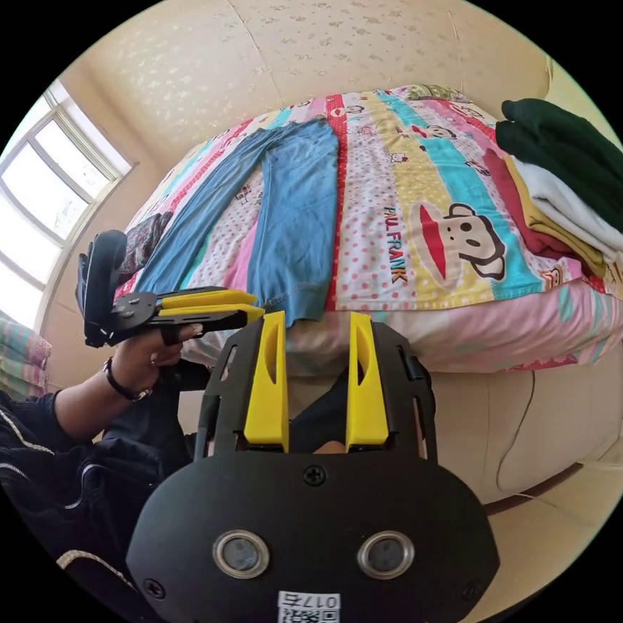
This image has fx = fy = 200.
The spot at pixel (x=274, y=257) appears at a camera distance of 32.1 cm.
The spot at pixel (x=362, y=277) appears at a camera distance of 26.4 cm.
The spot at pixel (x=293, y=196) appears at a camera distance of 40.3 cm.
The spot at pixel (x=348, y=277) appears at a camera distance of 27.0 cm.
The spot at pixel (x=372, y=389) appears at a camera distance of 7.2 cm.
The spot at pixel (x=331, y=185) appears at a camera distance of 37.3 cm.
